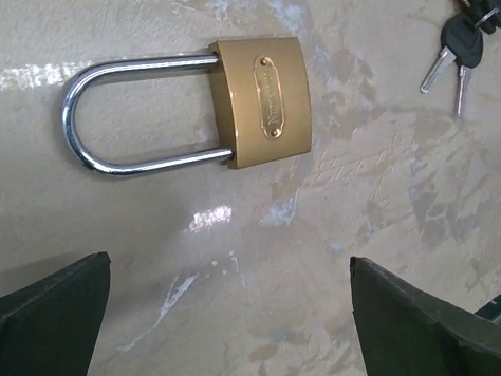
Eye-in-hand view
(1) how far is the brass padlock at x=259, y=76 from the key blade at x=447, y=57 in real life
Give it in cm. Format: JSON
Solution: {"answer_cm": 16.3}
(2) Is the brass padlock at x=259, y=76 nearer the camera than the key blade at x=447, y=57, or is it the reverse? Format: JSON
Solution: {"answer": "brass padlock"}
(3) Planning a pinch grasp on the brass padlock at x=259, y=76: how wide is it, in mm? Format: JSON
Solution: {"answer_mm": 47}
